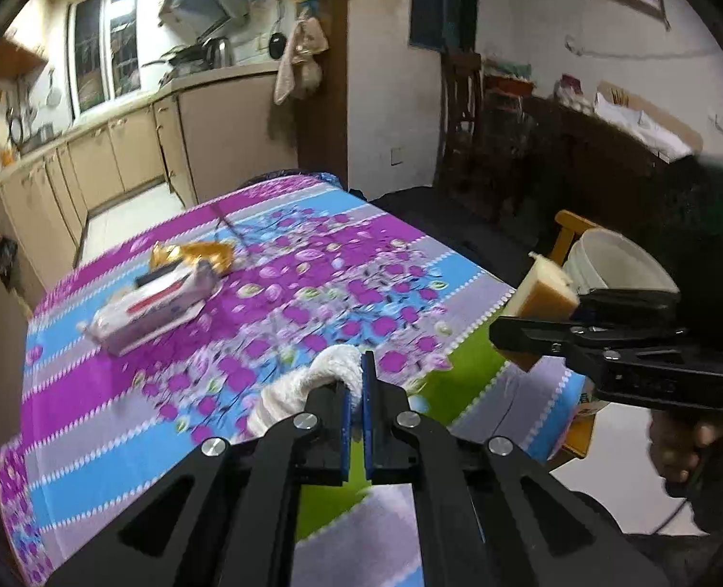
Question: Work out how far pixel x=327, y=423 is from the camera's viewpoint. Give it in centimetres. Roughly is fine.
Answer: 8

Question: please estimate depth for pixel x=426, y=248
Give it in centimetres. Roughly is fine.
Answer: 37

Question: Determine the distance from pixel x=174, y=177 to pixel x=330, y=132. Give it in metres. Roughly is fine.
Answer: 1.16

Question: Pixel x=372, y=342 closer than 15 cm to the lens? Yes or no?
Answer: No

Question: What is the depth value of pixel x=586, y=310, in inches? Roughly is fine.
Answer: 5

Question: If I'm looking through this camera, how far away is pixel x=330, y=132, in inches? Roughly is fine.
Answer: 42

